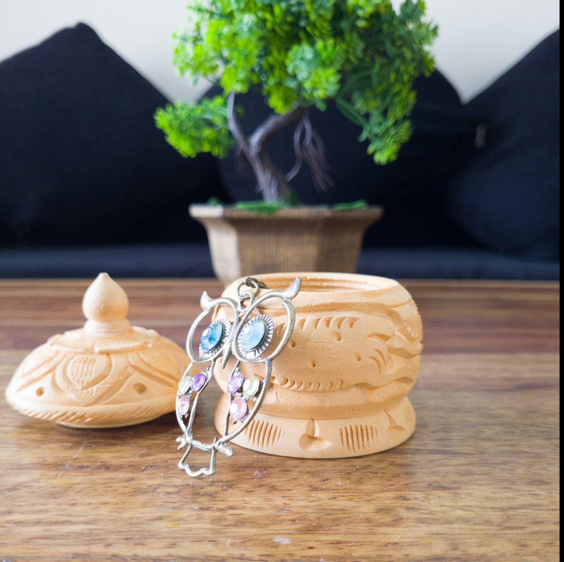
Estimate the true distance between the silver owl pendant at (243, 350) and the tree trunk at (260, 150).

0.339 metres

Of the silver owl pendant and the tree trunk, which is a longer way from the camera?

the tree trunk

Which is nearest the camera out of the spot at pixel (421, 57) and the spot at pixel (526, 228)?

the spot at pixel (421, 57)

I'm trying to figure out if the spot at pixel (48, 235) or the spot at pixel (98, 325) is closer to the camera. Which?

the spot at pixel (98, 325)

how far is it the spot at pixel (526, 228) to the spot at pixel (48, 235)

0.496 metres

